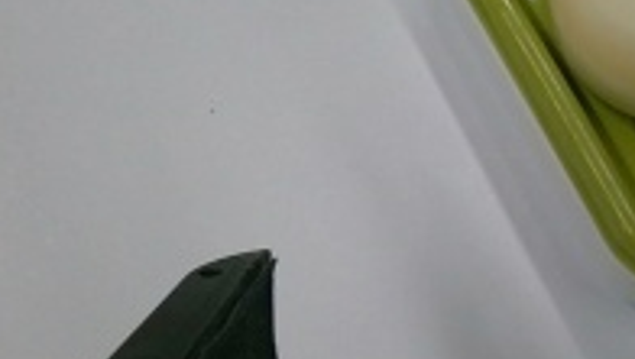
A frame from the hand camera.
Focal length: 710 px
What is the direct line distance between point (46, 334) and point (555, 185)? I need it in cm. 14.1 centimetres
If I'm looking through this camera, how far away is point (46, 334)? I need it in cm. 19.8 centimetres
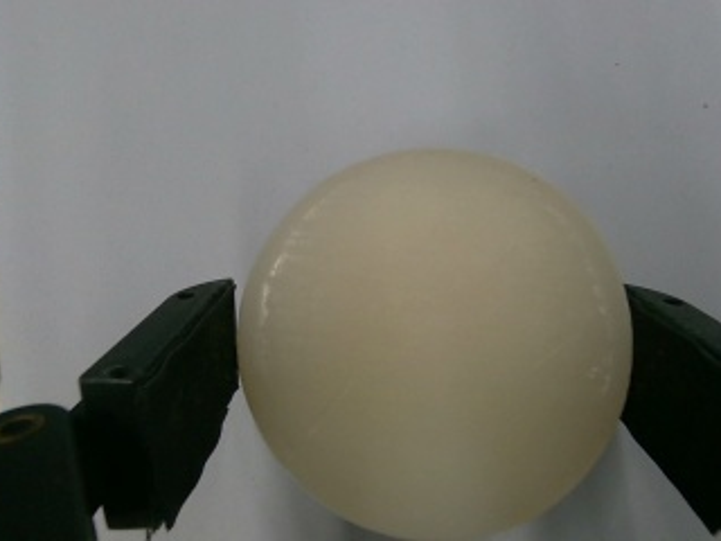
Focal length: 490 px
What is the direct line distance between point (12, 309) and point (483, 222)? I need it in cm. 11.6 centimetres
If I'm looking through this camera, how far away is point (472, 397)? I need it in cm. 6.2 centimetres
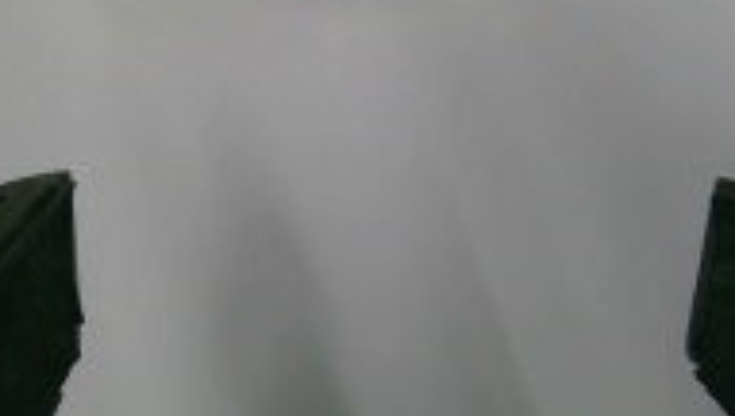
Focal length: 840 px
What is the direct line distance between point (386, 13) and point (425, 221)? I need it in cm. 4.2 centimetres
If I'm looking through this camera, how far away is point (94, 198)? I need it in cm. 15.0 centimetres
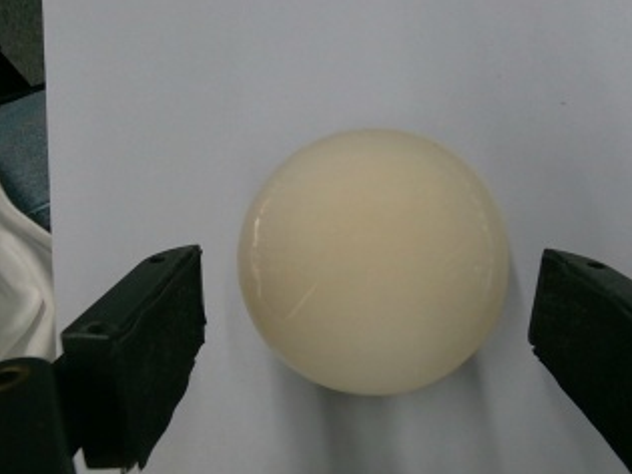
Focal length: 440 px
What is the direct line distance between point (91, 274) and point (91, 412)? I need it in cm. 8.9 centimetres
If I'm looking through this camera, how far away is point (91, 412)? I need it in cm. 6.5 centimetres
